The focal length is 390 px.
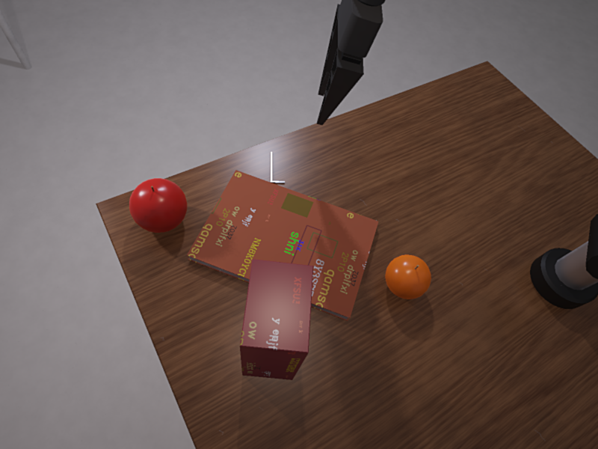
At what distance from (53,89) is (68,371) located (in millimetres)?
1110

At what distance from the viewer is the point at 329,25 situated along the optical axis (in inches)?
77.38

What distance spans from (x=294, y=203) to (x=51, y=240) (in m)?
0.992

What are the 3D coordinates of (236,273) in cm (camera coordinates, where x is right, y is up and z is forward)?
(-8.8, -6.9, 55.2)

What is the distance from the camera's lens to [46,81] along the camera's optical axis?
157.0 centimetres

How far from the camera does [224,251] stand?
22.33 inches

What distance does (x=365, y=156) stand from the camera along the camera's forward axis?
70.7 centimetres

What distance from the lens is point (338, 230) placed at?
1.988ft

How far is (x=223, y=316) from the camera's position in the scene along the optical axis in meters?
0.536

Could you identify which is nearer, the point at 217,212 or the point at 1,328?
the point at 217,212

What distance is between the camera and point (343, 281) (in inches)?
22.19

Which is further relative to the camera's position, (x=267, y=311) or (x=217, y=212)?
(x=217, y=212)

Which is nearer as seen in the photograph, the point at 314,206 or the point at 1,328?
the point at 314,206

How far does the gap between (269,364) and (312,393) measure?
106 mm

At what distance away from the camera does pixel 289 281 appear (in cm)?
40.0

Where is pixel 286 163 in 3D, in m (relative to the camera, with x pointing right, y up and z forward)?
(-0.021, 0.105, 0.680)

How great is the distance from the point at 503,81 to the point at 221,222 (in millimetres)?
697
